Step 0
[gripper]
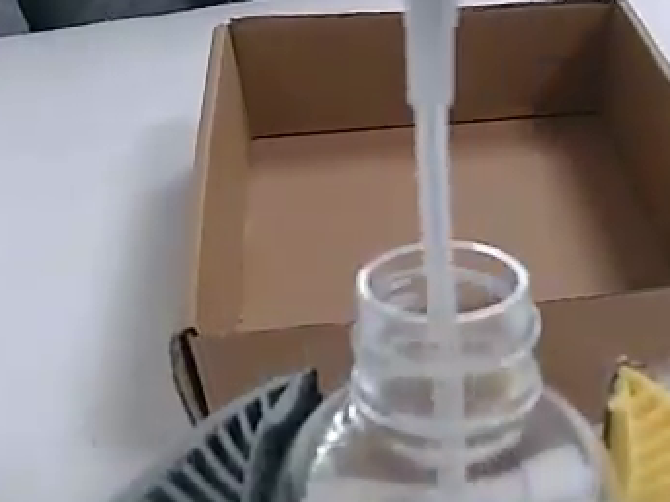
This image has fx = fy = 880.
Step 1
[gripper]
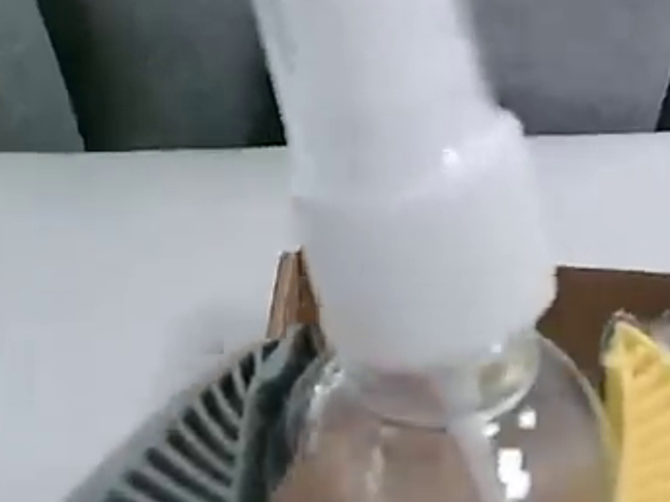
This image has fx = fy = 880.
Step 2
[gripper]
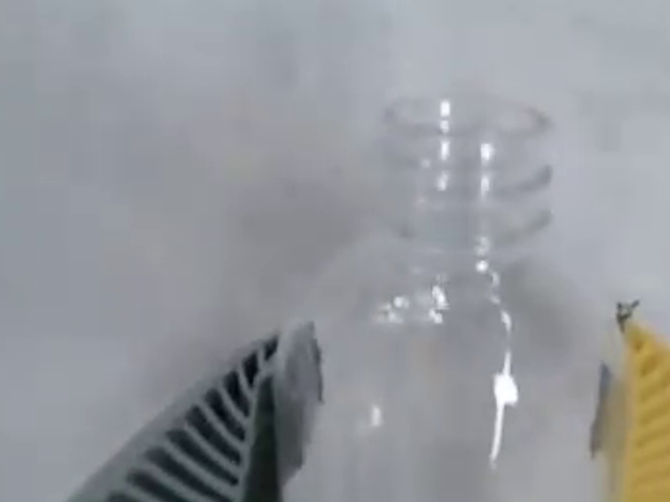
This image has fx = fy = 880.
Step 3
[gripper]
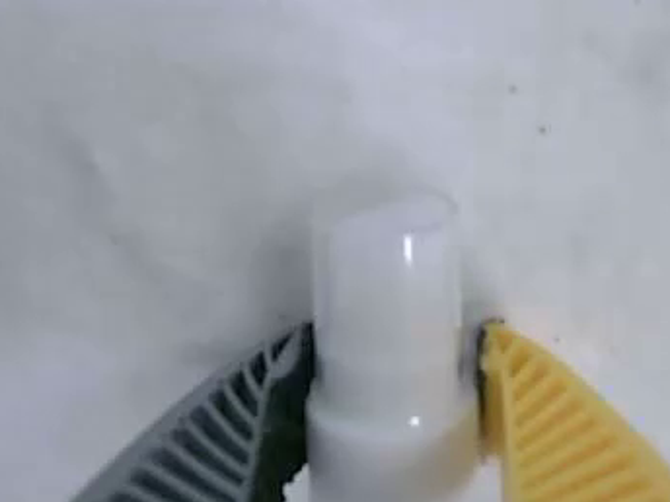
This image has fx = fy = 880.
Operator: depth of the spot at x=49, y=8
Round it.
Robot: approximately 5 inches
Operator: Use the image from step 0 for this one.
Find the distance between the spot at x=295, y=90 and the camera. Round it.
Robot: approximately 14 inches
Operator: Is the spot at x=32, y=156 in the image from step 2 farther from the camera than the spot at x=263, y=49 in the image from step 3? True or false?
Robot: true
